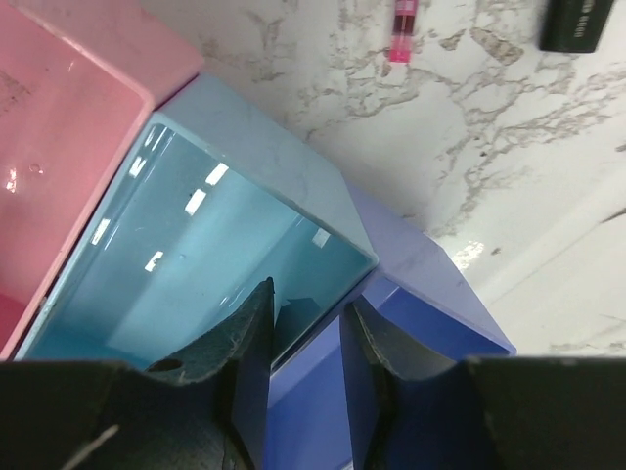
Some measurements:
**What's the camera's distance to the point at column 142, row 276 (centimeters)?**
Around 20.0 cm.

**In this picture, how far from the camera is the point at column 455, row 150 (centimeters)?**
Maybe 19.2 cm.

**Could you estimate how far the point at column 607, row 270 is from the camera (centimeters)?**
About 21.9 cm from the camera.

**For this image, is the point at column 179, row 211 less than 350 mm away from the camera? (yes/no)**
yes

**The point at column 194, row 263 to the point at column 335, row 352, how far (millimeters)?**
I get 95 mm.

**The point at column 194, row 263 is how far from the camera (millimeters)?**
Approximately 201 mm.

